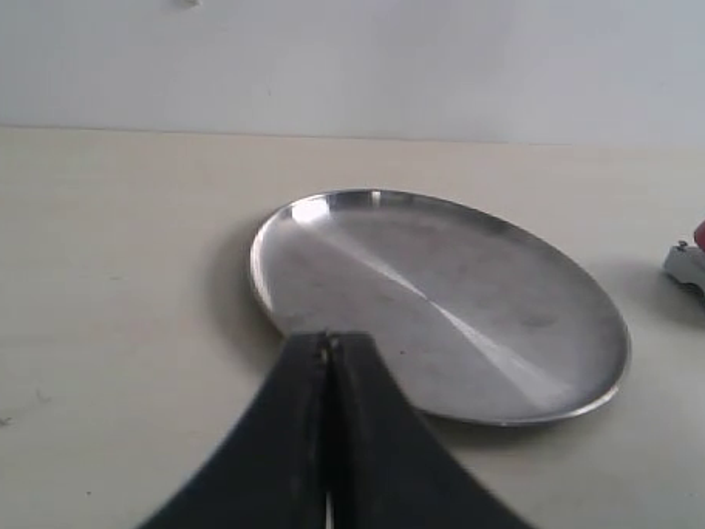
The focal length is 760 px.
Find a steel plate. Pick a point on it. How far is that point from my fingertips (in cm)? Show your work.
Where the fingertips would meet: pixel (334, 388), depth ≈ 12.0 cm
Steel plate: pixel (492, 328), depth ≈ 51.0 cm
Ahead = object depth − fingertip depth = 51.0 − 12.0 = 39.0 cm
Right of the fingertips ≈ 11.1 cm
Down from the fingertips ≈ 6.4 cm
Total distance = √(ahead² + right² + down²) = √(39.0² + 11.1² + 6.4²) = 41.1 cm
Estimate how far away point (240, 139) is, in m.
0.714
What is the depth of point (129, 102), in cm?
67.5
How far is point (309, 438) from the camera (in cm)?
8.6
